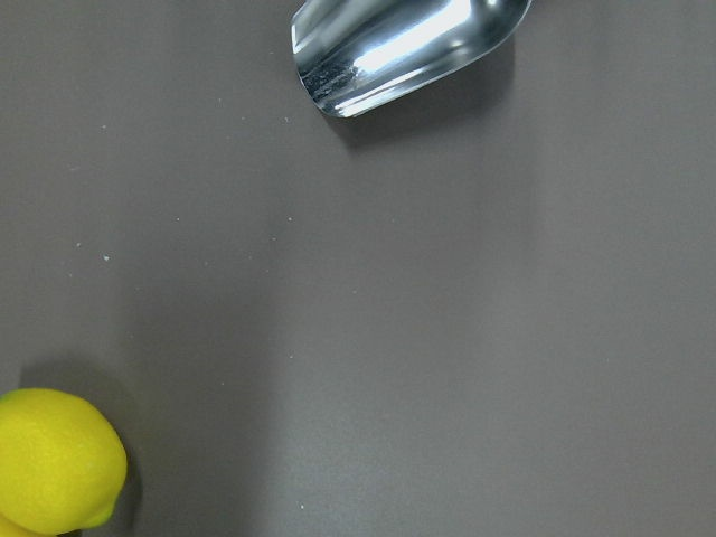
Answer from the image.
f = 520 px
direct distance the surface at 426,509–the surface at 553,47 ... 30.2 cm
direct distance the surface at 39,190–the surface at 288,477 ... 24.0 cm
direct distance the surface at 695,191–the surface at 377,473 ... 26.8 cm
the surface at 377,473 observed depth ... 32.6 cm
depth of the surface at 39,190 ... 32.8 cm
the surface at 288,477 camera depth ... 32.7 cm
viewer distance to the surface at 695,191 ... 32.6 cm
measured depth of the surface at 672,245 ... 32.6 cm
